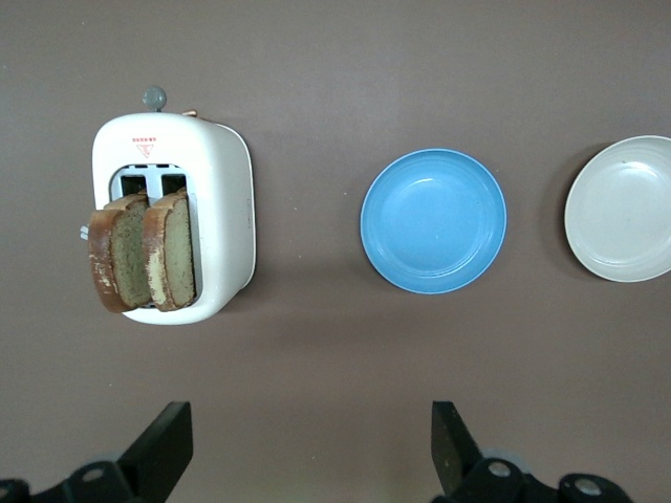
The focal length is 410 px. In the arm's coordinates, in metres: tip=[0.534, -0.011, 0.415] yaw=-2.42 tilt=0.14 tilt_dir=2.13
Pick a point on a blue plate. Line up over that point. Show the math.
Blue plate: at (434, 206)
Spot straight below the gripper: (338, 232)
Gap right in the image ≈ 0.133 m
Gap up in the image ≈ 0.033 m
Image right, in the arm's axes = (cos(yaw), sin(yaw)) = (cos(-2.42), sin(-2.42)) = (-0.751, -0.661)
Image up, in the arm's axes = (-sin(yaw), cos(yaw)) = (0.661, -0.751)
Move = gap right × image right + gap up × image up = 0.133 × (-0.751, -0.661) + 0.033 × (0.661, -0.751) = (-0.078, -0.113) m
New position = tip + move = (0.534, -0.011) + (-0.078, -0.113) = (0.456, -0.124) m
Distance to move = √((-0.078)² + (-0.113)²) = 0.137 m
Lined up before the move (within 0.02 m)? 0.137 ≥ 0.02, so no
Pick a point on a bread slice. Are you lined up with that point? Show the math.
Bread slice: at (115, 225)
Spot straight below the gripper: (338, 232)
Gap right in the image ≈ -0.189 m
Gap up in the image ≈ 0.045 m
Image right, in the arm's axes = (cos(yaw), sin(yaw)) = (cos(-2.42), sin(-2.42)) = (-0.751, -0.661)
Image up, in the arm's axes = (-sin(yaw), cos(yaw)) = (0.661, -0.751)
Move = gap right × image right + gap up × image up = -0.189 × (-0.751, -0.661) + 0.045 × (0.661, -0.751) = (0.172, 0.091) m
New position = tip + move = (0.534, -0.011) + (0.172, 0.091) = (0.706, 0.080) m
Distance to move = √(0.172² + 0.091²) = 0.195 m
Lined up (within 0.02 m)? 0.195 ≥ 0.02, so no
